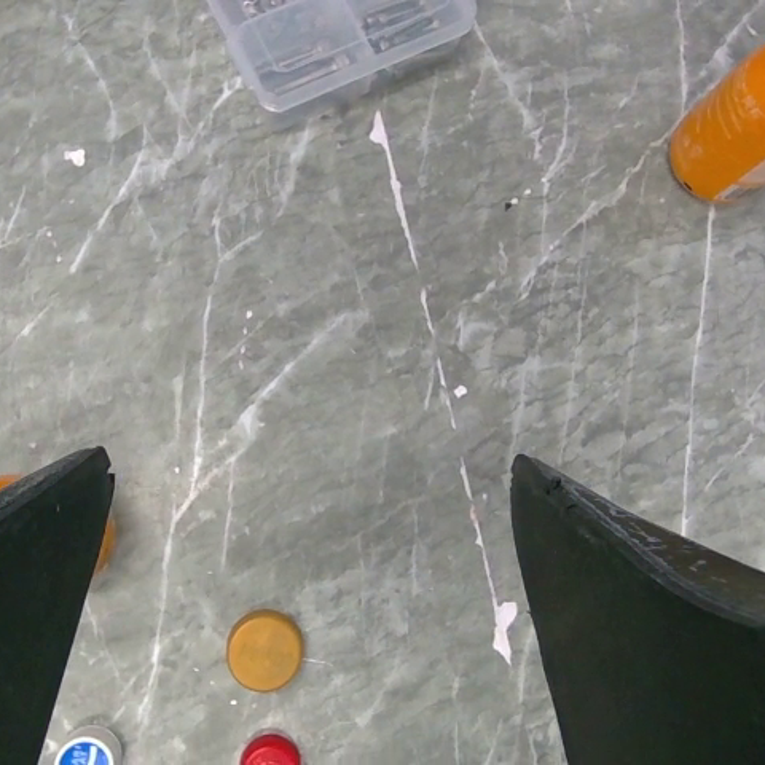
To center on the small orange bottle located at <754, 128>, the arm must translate right.
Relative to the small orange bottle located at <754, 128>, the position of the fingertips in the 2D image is lower.
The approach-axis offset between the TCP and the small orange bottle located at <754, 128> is 9.9 inches.
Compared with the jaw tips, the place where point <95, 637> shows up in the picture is lower.
